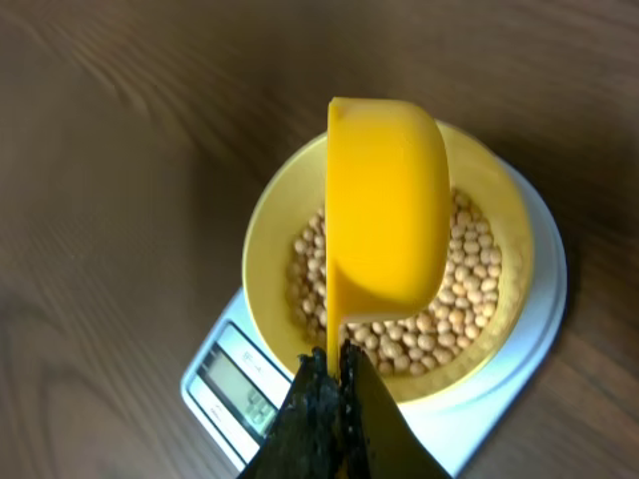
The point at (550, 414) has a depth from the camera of 0.204 m.
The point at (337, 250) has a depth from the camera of 0.098 m.
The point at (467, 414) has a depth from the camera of 0.198 m.
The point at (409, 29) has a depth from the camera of 0.300 m.
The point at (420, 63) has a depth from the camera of 0.289 m.
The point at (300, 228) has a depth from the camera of 0.219 m.
